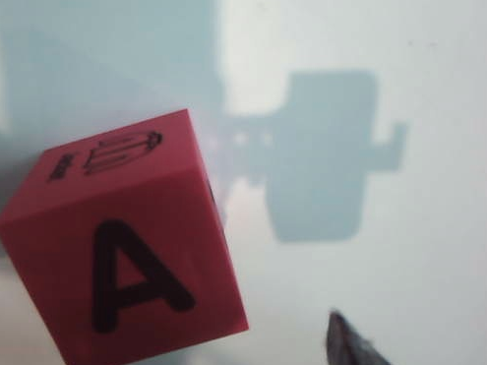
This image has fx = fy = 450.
Q1. What's the block seen at [110, 230]'s width?
A1. 49 millimeters.

Q2. Please estimate the real-world length of the block seen at [110, 230], taking its longest visible dimension.
A2. 70 millimeters.

